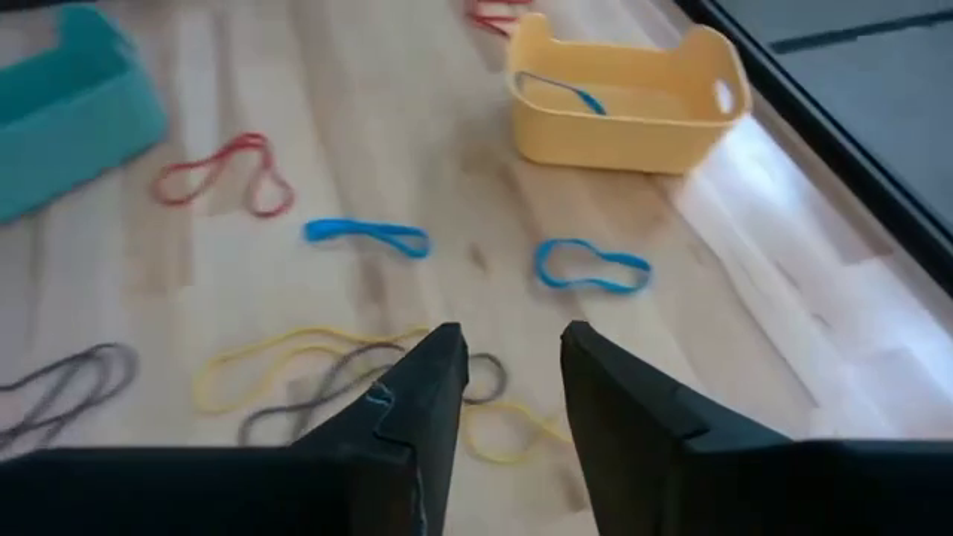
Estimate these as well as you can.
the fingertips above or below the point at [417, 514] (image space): above
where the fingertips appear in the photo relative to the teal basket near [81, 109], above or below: below
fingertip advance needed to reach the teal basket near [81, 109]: 0.21 m
